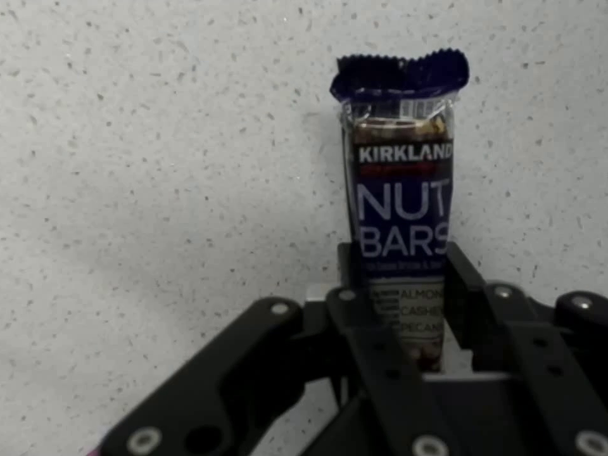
Query: How far is the chocolate bar seen at column 402, row 209 from where the picture was taken? A rough figure will do.
Result: In camera coordinates, the chocolate bar seen at column 402, row 209 has a depth of 14 centimetres.
Query: How far is the spot at column 586, row 45 from where the picture was taken? A rough figure will do.
Result: In camera coordinates, the spot at column 586, row 45 has a depth of 19 centimetres.
Query: How far is the spot at column 470, row 120 from where the picture was taken? A rough figure will do.
Result: In camera coordinates, the spot at column 470, row 120 has a depth of 20 centimetres.
Query: How far is the spot at column 335, row 199 from where the picture was taken? A rough figure will do.
Result: In camera coordinates, the spot at column 335, row 199 has a depth of 21 centimetres.
Query: How far is the spot at column 149, row 294 from where the picture was taken? A rough figure will do.
Result: In camera coordinates, the spot at column 149, row 294 has a depth of 23 centimetres.
Query: How far is the spot at column 233, row 135 from where the picture was taken? A rough figure will do.
Result: In camera coordinates, the spot at column 233, row 135 has a depth of 21 centimetres.
Query: Given 20 centimetres, is the spot at column 225, row 418 nearer the camera than that?
Result: Yep
Query: dist the chocolate bar seen at column 402, row 209 to the spot at column 233, row 135? A rough figure will do.
Result: The actual distance between the chocolate bar seen at column 402, row 209 and the spot at column 233, row 135 is close to 9 centimetres.
